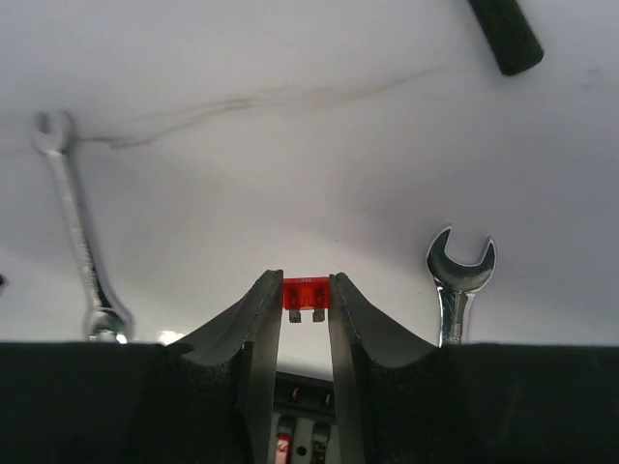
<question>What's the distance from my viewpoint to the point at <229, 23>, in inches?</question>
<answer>8.5</answer>
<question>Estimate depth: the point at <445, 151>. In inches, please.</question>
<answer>7.8</answer>
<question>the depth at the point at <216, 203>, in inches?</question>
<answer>8.7</answer>
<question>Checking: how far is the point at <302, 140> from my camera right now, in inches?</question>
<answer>8.3</answer>
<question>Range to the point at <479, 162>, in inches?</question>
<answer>7.7</answer>
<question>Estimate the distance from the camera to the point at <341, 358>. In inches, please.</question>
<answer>3.9</answer>
